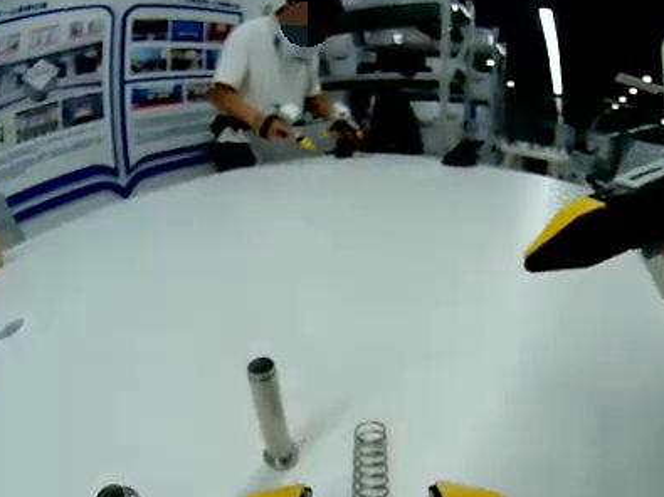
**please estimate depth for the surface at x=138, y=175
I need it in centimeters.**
Close to 198.6 cm.

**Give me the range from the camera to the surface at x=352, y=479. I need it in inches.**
It's roughly 5.3 in from the lens.

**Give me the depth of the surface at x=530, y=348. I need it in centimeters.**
I'd say 22.1 cm.

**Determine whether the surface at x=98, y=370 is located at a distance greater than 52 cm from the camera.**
no

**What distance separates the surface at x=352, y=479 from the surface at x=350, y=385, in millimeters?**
~66 mm

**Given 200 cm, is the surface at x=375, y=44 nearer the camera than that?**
no

